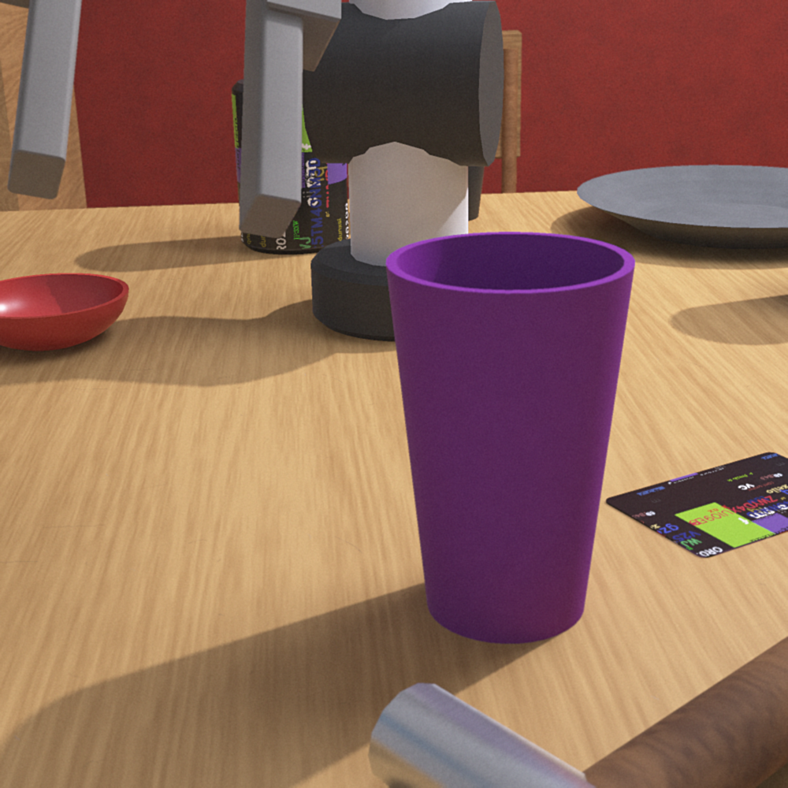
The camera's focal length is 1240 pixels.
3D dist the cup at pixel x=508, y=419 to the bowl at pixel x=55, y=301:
0.42 metres
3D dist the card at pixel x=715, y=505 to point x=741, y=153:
2.63 metres
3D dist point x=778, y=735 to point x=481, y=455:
0.10 metres
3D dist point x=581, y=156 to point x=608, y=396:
2.63 metres
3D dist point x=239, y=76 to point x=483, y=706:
2.59 metres
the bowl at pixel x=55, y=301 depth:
0.69 metres
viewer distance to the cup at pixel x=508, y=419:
0.34 metres
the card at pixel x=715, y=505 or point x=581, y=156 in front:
the card at pixel x=715, y=505
